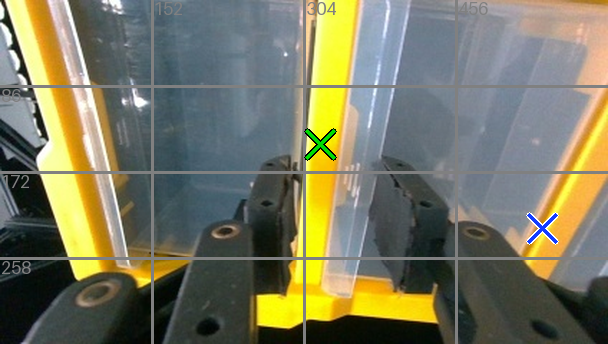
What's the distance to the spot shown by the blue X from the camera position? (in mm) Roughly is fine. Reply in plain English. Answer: 120 millimeters from the camera.
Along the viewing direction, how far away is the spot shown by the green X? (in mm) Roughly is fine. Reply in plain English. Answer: It's roughly 111 millimeters from the lens.
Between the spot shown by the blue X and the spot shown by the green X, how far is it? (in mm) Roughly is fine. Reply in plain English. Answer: Around 93 millimeters, point to point.
